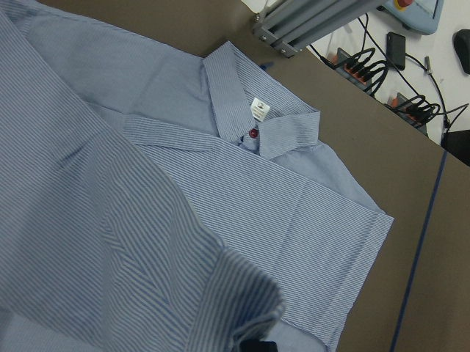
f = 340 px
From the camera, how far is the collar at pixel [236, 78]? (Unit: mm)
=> Its depth is about 419 mm.
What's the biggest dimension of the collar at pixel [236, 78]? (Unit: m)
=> About 0.158 m, I think.
